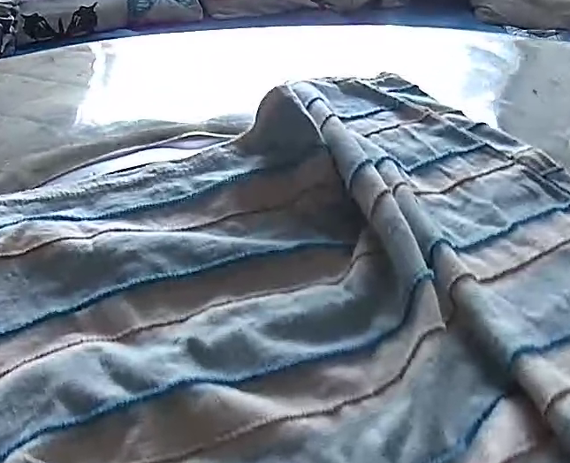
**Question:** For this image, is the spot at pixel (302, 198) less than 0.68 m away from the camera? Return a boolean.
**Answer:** true

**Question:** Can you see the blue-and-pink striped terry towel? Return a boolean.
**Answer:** true

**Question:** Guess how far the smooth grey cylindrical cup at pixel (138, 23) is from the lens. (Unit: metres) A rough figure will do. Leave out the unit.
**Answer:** not in frame

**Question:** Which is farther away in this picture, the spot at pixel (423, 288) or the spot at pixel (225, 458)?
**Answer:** spot at pixel (423, 288)

